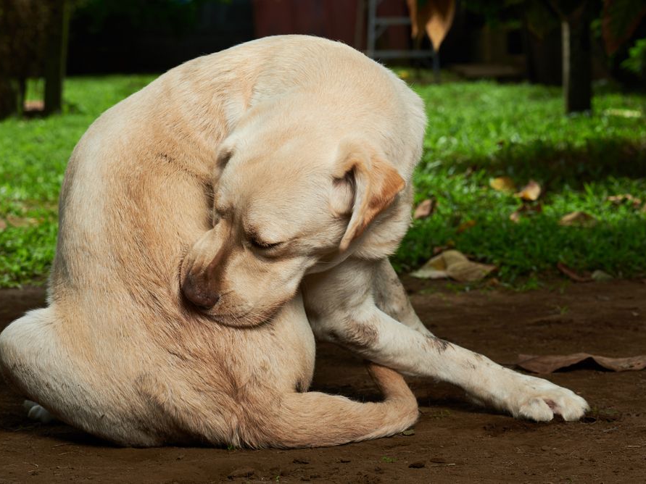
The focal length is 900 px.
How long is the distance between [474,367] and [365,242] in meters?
0.66

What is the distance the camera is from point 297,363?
117 inches

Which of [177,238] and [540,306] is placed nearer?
[177,238]

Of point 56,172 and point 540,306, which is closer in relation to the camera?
point 540,306

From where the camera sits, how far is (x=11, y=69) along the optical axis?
12547mm

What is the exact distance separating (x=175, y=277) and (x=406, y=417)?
914 mm

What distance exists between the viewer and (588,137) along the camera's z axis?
8.23m

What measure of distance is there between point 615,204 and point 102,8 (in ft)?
49.8

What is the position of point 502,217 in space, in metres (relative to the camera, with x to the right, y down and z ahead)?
(1.23, -0.17, 6.22)

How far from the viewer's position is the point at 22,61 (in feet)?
41.2

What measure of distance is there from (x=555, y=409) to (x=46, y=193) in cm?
512

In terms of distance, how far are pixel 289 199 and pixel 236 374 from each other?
1.93 feet

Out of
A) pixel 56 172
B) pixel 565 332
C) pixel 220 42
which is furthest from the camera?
pixel 220 42

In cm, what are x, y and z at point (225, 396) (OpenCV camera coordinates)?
(-31, 50, 289)

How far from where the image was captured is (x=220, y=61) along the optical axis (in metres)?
3.21

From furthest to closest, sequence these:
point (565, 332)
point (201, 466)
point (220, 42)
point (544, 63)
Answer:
point (220, 42), point (544, 63), point (565, 332), point (201, 466)

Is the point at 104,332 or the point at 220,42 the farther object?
the point at 220,42

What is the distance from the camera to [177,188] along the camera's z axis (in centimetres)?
301

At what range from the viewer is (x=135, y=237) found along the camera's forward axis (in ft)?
9.61

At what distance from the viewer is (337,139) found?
291cm

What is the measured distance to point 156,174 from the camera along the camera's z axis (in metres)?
3.00

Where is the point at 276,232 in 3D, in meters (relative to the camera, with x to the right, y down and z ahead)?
(-0.14, -0.03, 2.79)

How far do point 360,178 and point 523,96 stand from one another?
32.4 feet
